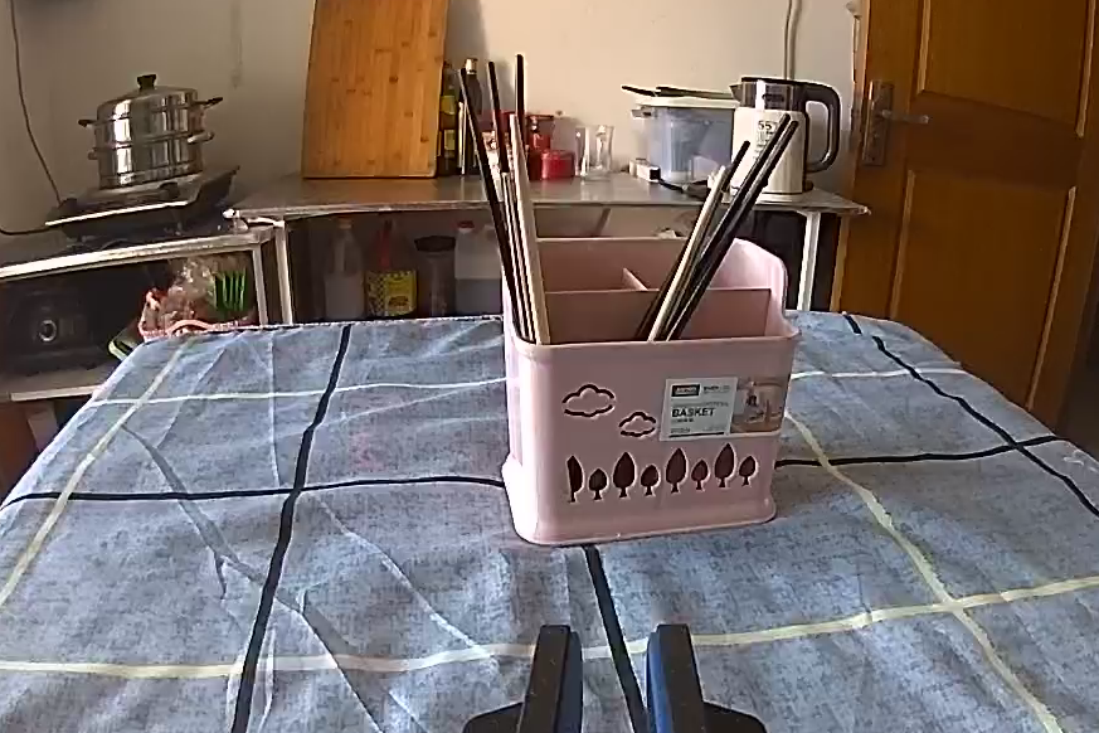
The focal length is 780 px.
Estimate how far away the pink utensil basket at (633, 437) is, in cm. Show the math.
True size ≈ 14.5 cm
Edges: (508, 389), (786, 394)
Apparent size = √((786 - 508)² + (394 - 389)²) = 278 px
Depth = focal length × true size / apparent size = 780 × 14.5 / 278 = 40.7 cm
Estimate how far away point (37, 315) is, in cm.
126.0
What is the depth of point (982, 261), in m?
1.666
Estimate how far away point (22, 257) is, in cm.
113.4
